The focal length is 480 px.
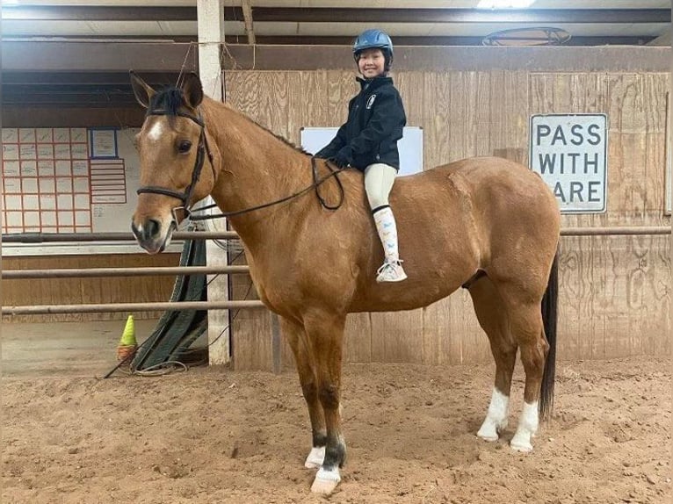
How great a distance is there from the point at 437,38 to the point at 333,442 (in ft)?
21.6

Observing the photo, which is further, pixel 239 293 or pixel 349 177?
pixel 239 293

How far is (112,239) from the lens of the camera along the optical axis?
3.92 m

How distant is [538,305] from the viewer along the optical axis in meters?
2.79

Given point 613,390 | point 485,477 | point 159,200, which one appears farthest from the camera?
point 613,390

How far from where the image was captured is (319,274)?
2.34 meters

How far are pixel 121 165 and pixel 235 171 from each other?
447 cm

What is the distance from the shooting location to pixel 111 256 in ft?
20.1

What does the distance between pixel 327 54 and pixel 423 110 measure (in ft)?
2.93

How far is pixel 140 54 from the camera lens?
12.7 feet

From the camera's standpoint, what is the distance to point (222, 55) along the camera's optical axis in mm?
3812

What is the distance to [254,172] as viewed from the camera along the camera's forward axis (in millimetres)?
2377

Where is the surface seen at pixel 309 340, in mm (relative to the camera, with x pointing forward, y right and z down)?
(2389, -132, 436)

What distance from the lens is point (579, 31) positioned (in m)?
7.12

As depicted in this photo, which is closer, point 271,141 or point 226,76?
point 271,141

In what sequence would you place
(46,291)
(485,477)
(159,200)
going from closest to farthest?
1. (159,200)
2. (485,477)
3. (46,291)

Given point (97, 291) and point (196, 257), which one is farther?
point (97, 291)

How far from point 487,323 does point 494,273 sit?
0.45 m

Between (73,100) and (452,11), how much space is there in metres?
4.85

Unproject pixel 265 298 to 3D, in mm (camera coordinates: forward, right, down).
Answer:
(2436, -356, 237)

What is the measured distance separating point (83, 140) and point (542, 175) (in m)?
5.38

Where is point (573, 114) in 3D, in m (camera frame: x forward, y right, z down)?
(4.02, 1.97, -1.14)

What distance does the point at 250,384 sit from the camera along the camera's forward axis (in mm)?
3803
